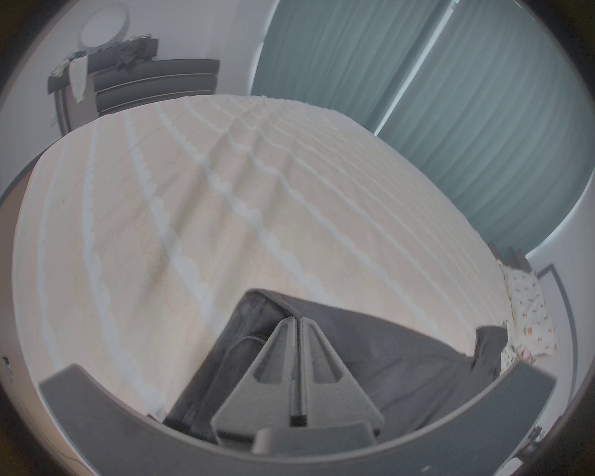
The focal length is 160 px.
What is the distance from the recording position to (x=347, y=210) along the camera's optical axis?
0.226 metres

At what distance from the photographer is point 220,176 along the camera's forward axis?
0.176 m

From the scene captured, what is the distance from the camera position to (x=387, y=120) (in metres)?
1.004

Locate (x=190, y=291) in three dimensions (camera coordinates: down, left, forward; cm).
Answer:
(4.0, 7.9, 10.2)

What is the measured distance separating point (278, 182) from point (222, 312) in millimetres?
165

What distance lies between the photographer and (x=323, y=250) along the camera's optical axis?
0.168 m

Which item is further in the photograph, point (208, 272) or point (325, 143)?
point (325, 143)

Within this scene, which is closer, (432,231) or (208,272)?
(208,272)

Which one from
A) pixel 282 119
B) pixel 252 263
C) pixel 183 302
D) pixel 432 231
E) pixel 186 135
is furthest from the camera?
pixel 282 119

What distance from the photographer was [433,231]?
329mm

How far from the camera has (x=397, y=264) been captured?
199mm

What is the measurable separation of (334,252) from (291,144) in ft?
0.801

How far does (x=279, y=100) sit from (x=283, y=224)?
2.183 feet

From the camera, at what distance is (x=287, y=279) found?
13.5 cm

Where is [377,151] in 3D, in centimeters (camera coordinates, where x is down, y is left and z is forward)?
(-35.7, -32.8, 56.7)

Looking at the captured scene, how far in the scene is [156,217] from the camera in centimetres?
12.1

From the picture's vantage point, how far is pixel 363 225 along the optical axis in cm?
22.0

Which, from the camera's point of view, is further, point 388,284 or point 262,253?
point 388,284

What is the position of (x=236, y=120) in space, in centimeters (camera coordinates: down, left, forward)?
(-25.6, 13.2, 28.9)

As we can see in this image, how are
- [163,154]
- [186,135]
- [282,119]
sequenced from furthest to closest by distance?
[282,119], [186,135], [163,154]

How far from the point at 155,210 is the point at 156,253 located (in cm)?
4.8

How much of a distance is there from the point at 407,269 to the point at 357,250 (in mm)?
94

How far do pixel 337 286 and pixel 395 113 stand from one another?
4.847ft
